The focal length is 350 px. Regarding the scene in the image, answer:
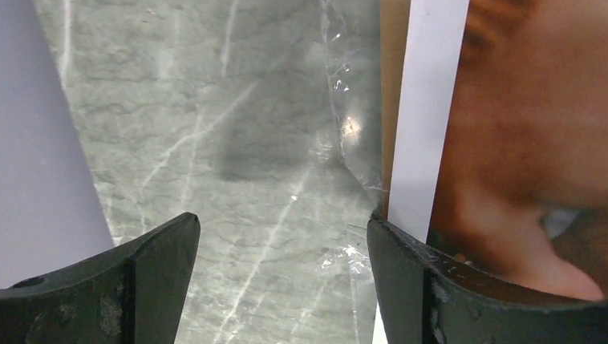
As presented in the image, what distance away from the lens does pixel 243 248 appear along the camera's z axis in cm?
18.6

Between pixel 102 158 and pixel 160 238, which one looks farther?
pixel 102 158

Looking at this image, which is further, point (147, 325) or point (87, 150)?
point (87, 150)

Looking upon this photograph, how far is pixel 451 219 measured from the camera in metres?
0.132

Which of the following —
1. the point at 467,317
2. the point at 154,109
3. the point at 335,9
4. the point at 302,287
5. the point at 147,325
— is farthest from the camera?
the point at 302,287

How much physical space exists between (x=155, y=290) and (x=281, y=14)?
3.97 inches

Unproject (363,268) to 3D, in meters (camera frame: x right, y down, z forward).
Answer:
(0.029, 0.047, 0.167)

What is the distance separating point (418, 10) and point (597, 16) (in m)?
0.045

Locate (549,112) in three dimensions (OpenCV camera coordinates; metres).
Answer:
(0.074, -0.018, 0.106)

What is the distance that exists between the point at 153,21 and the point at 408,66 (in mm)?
102

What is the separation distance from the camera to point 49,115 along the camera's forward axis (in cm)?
18.0

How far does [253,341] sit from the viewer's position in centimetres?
22.5

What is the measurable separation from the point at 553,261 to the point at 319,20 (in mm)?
120

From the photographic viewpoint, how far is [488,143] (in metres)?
0.116

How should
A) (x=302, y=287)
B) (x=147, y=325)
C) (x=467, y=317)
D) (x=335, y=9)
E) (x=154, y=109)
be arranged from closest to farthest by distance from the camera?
(x=467, y=317) → (x=147, y=325) → (x=335, y=9) → (x=154, y=109) → (x=302, y=287)

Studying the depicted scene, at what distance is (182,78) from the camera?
0.484 feet

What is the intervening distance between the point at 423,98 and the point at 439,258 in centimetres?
5.3

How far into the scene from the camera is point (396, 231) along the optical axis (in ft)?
0.389

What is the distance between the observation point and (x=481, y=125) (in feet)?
0.374

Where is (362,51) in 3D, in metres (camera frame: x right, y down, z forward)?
(0.020, -0.041, 0.120)

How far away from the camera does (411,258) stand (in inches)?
3.72

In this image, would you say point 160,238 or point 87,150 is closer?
point 160,238

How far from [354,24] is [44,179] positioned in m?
0.184
